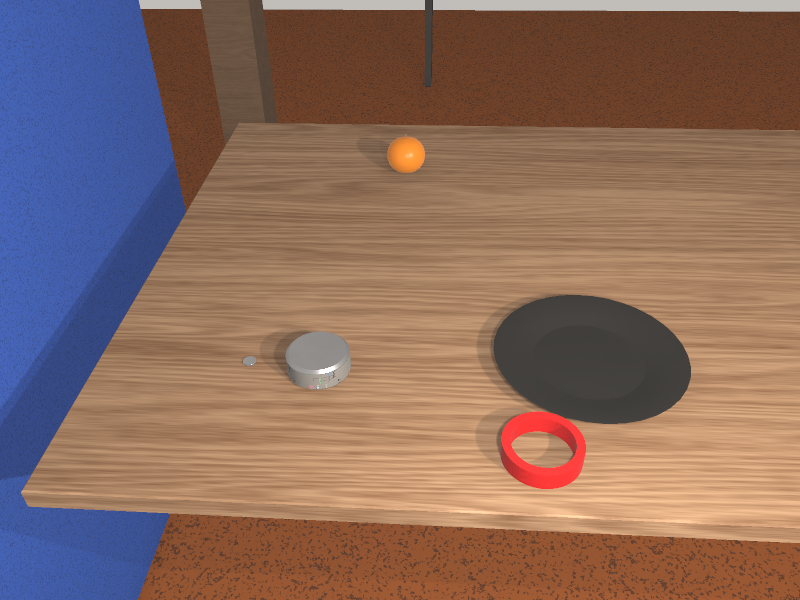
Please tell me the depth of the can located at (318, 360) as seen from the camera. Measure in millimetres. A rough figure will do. 936 millimetres
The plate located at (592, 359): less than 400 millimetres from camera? no
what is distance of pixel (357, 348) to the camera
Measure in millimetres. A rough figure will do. 1006 millimetres
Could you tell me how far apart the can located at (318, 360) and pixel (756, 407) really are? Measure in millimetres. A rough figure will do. 558 millimetres
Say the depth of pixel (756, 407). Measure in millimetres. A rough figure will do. 906 millimetres
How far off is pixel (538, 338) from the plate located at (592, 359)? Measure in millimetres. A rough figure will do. 80 millimetres
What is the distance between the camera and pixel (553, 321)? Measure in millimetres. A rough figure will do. 1035 millimetres
